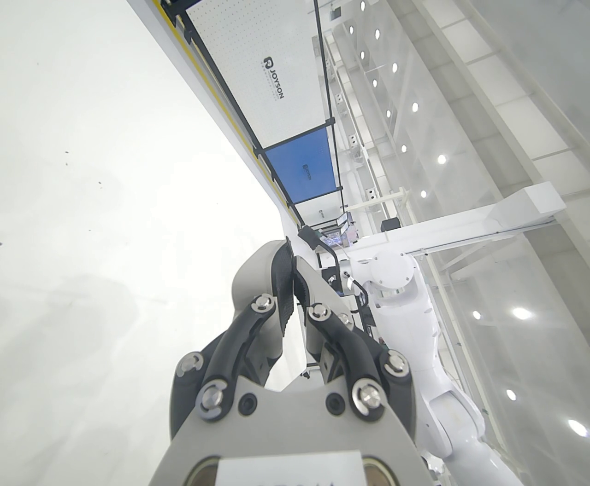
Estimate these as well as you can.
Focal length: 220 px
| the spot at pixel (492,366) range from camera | 332 centimeters. |
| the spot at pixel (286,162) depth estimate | 272 centimeters. |
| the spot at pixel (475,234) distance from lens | 298 centimeters. |
